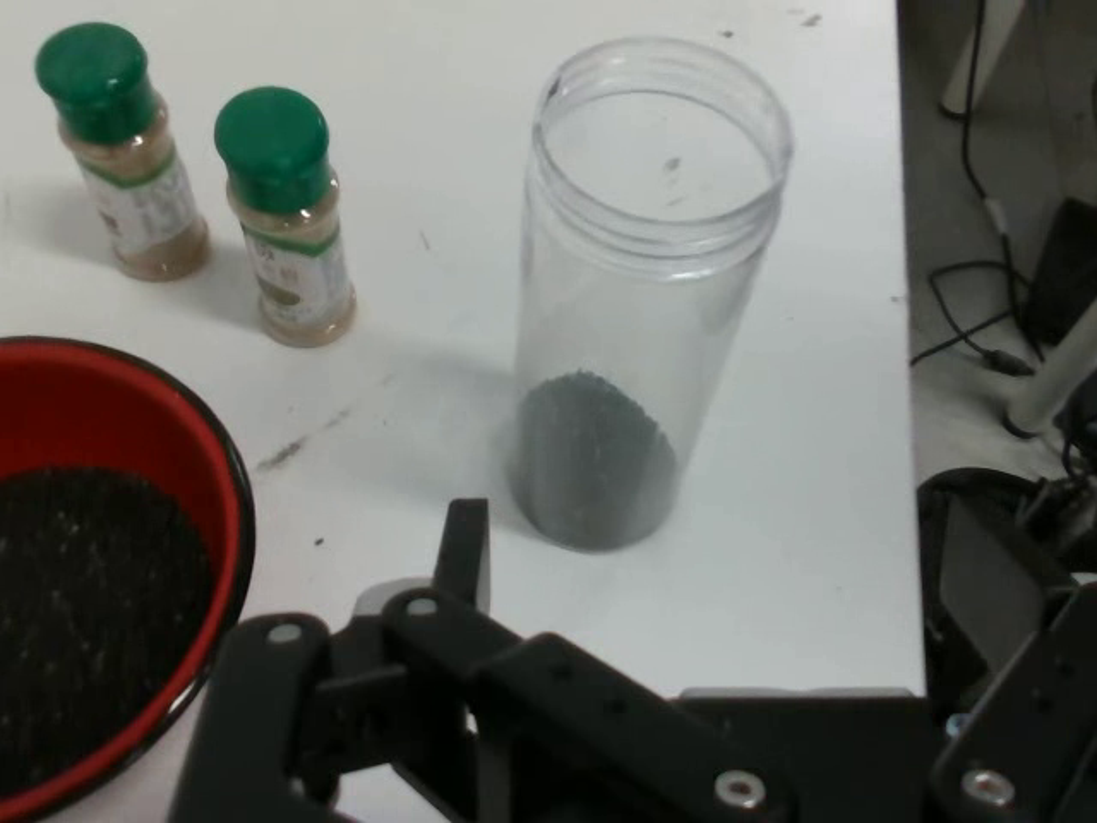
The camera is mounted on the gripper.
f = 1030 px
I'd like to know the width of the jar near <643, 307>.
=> 62 mm.
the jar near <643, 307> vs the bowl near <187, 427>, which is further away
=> The bowl.
